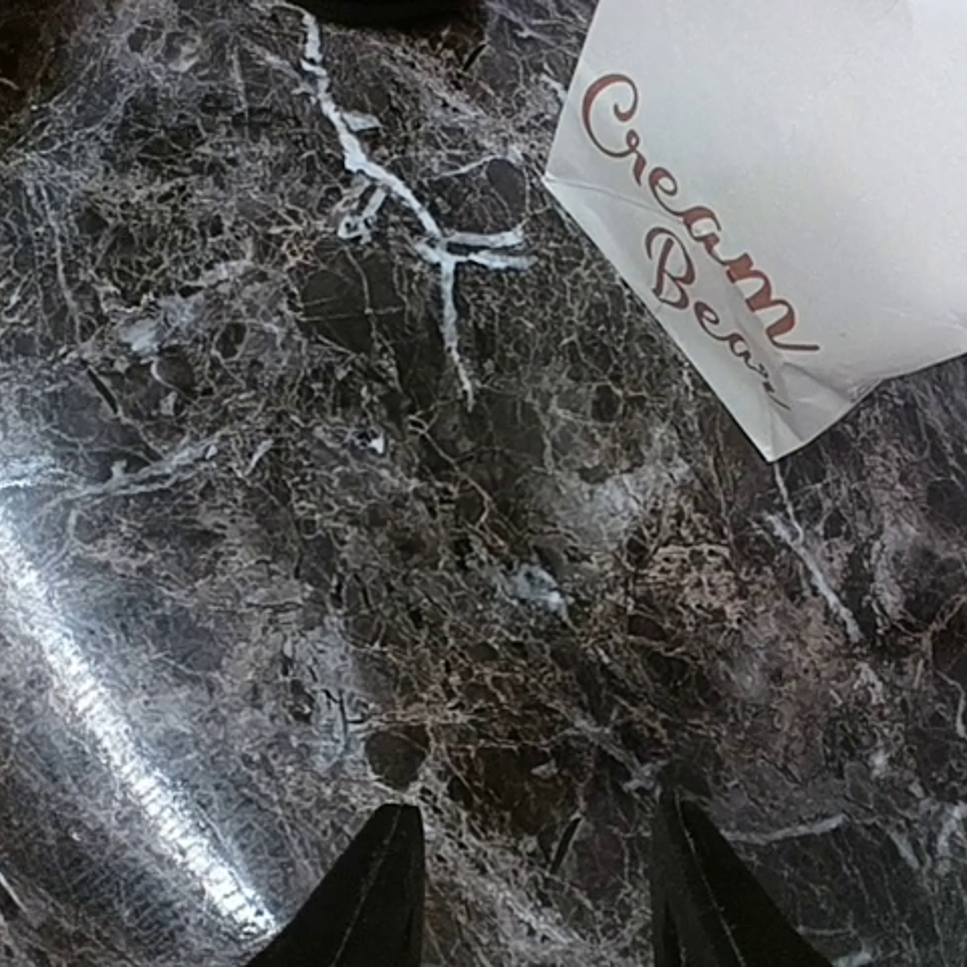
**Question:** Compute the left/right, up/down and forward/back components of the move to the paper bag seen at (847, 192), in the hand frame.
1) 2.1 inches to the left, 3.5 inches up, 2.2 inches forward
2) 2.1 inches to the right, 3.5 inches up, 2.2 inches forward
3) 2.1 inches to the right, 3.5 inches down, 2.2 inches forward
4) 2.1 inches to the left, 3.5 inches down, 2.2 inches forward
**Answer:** 2

